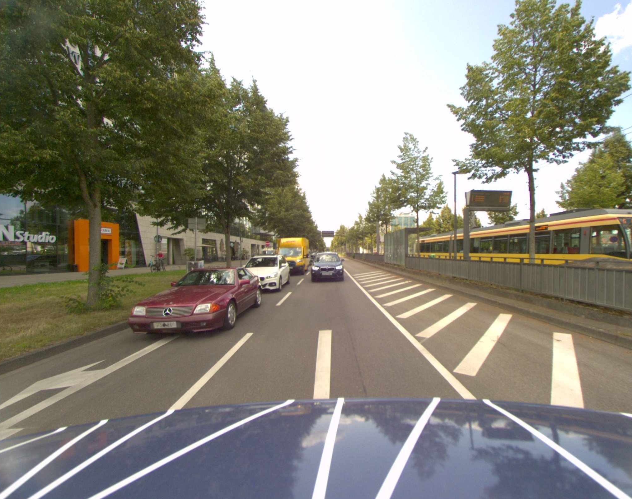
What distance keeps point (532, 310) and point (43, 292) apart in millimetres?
16950

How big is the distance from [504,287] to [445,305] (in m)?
1.73

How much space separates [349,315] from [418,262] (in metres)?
9.73

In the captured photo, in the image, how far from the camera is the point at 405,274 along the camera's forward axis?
17969 millimetres

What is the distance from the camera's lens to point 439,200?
16.9 meters

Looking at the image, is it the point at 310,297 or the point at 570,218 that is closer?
the point at 310,297

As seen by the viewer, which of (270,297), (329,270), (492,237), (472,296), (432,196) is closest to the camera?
(472,296)

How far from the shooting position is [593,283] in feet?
16.5

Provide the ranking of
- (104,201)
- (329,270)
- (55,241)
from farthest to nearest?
(55,241) → (329,270) → (104,201)

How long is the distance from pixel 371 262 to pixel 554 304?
2701 cm

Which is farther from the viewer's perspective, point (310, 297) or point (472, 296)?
point (310, 297)

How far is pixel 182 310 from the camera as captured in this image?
555 centimetres

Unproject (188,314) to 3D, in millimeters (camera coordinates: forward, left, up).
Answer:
(5517, 2345, -1218)

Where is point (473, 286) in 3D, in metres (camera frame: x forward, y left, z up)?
(9.49, -5.59, -1.30)

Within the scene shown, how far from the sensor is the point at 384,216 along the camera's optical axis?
25458 millimetres

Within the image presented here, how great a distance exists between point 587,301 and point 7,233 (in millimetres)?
27156

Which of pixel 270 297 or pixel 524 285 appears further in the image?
pixel 270 297

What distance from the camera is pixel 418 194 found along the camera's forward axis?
16312 mm

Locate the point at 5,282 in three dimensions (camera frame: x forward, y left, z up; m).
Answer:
(16.10, 15.77, -1.74)

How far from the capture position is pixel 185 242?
39.5 meters

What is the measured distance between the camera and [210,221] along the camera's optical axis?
19.5m

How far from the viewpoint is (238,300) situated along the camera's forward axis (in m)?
6.82

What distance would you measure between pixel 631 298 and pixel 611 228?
1259 centimetres
